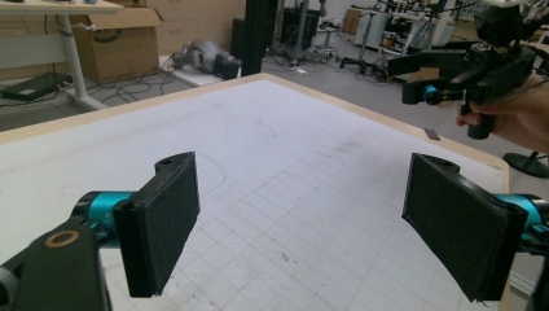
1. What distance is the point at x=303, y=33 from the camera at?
3.8 m
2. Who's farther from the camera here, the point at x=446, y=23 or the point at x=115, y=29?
The point at x=446, y=23
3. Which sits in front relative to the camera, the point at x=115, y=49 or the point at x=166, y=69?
The point at x=115, y=49
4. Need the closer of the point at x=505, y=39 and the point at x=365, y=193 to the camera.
The point at x=505, y=39
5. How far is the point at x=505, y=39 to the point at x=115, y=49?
2.5 m
